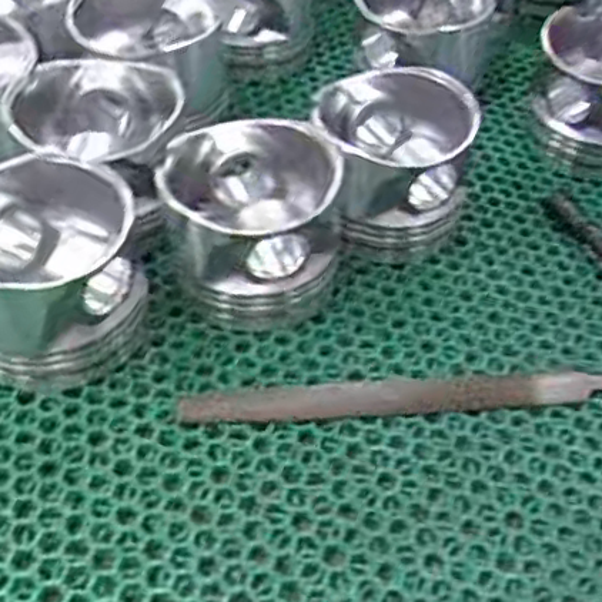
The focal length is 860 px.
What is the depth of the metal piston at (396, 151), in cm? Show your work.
Endpoints: (398, 66), (398, 261)
Physical span ≈ 11.0 cm
Span in pixels = 261 - 66 = 195 px
Distance = focal length * physical span / span in pixels = 860 * 11.0 / 195 = 48.5 cm
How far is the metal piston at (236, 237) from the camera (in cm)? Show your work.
Endpoints: (248, 119), (248, 330)
Physical span ≈ 11.0 cm
Span in pixels = 330 - 119 = 211 px
Distance = focal length * physical span / span in pixels = 860 * 11.0 / 211 = 44.8 cm
